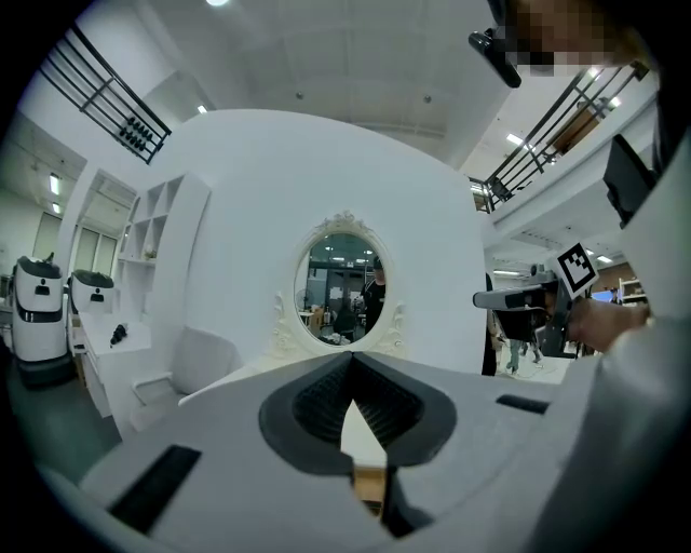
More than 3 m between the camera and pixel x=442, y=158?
yes

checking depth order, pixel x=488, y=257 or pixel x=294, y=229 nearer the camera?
pixel x=294, y=229

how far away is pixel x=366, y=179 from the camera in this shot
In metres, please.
0.895 m

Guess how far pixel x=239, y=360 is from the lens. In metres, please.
0.742 m

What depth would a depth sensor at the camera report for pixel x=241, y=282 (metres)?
0.825 m

